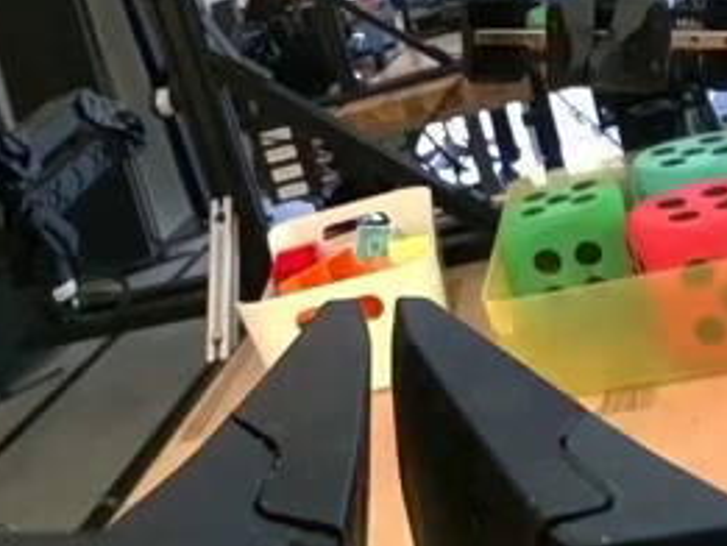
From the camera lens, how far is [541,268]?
0.591 meters

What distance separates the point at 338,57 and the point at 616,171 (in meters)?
1.409

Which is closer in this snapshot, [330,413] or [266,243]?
[330,413]

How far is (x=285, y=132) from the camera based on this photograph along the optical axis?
879 millimetres

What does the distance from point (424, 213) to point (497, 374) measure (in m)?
0.662

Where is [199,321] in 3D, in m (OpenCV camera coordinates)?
(-0.157, 0.045, 0.861)

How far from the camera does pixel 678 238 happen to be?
0.495 metres

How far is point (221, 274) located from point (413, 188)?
0.591 ft

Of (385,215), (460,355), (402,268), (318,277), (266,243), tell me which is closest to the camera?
(460,355)

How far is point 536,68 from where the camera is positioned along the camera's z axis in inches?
24.91

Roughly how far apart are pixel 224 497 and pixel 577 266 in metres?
0.540

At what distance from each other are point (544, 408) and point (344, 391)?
0.017 m

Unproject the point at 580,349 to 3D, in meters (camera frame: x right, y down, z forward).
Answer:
(0.120, 0.042, 0.521)

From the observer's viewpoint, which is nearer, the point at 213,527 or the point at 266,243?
the point at 213,527

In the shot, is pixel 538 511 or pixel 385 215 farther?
pixel 385 215

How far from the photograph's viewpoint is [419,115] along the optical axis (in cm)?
185.5

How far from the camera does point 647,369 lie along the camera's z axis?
0.515m

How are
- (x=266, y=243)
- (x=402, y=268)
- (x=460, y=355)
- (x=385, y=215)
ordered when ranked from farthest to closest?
1. (x=266, y=243)
2. (x=385, y=215)
3. (x=402, y=268)
4. (x=460, y=355)

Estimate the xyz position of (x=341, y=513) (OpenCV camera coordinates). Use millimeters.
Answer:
(-2, 16, 64)

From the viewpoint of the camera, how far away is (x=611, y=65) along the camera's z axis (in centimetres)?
53.6

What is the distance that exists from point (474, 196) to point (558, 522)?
2.338 feet

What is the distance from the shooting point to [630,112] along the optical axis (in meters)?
0.708

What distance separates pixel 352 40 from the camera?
203.8 cm
